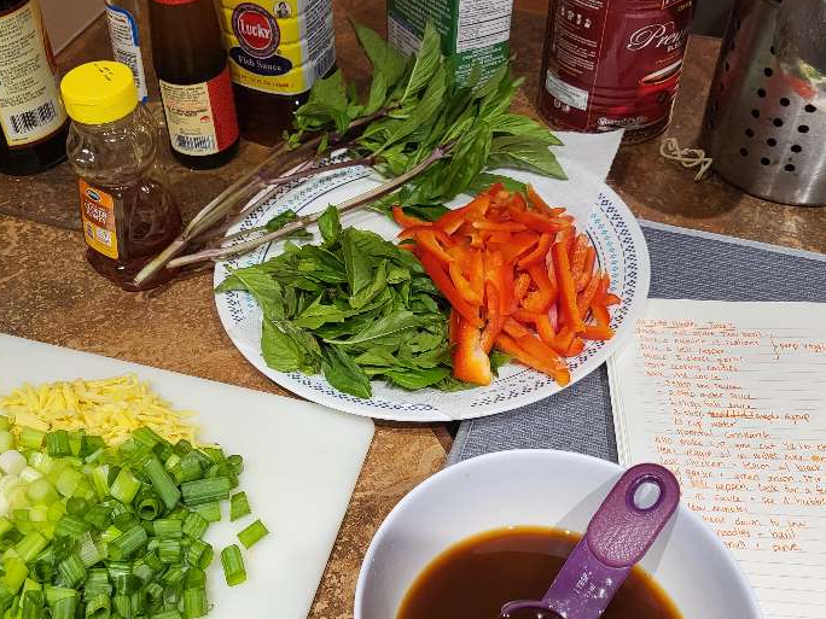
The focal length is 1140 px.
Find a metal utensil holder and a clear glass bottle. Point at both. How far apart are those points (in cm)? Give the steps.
Metal utensil holder: pixel (780, 122), depth ≈ 75.7 cm
Clear glass bottle: pixel (118, 173), depth ≈ 76.1 cm
Difference in the image plane ≈ 44.1 cm
Depth difference = 76.1 - 75.7 = 0.4 cm
Distance = √(difference in the image plane² + depth difference²) = √(44.1² + 0.4²) = 44.1 cm
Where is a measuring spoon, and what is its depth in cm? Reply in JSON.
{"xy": [605, 553], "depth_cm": 52.5}
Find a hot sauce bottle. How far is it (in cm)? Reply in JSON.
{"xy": [186, 34], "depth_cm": 78.4}
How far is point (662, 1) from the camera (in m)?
0.754
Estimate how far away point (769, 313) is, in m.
0.719
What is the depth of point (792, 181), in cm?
78.7
